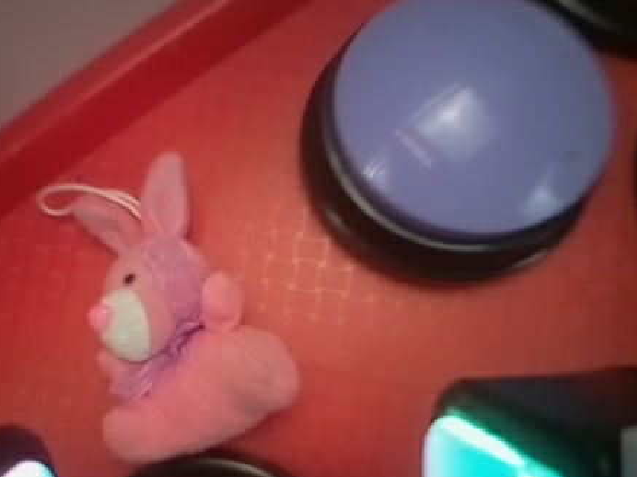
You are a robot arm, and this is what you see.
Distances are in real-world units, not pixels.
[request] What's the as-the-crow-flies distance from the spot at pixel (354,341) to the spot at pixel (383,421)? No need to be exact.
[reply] around 25 millimetres
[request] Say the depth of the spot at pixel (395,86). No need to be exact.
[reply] around 129 millimetres
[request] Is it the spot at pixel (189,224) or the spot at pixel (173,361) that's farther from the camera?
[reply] the spot at pixel (189,224)
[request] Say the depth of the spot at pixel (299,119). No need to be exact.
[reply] around 162 millimetres
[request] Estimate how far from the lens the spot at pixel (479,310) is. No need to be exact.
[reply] around 150 millimetres
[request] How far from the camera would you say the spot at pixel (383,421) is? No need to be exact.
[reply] around 141 millimetres
